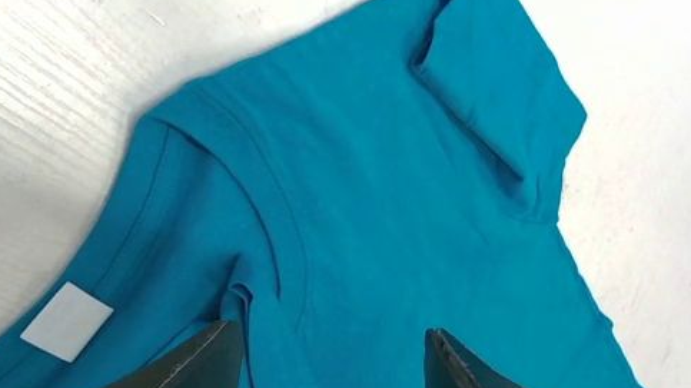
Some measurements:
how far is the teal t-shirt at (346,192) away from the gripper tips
Looks like 142 mm.
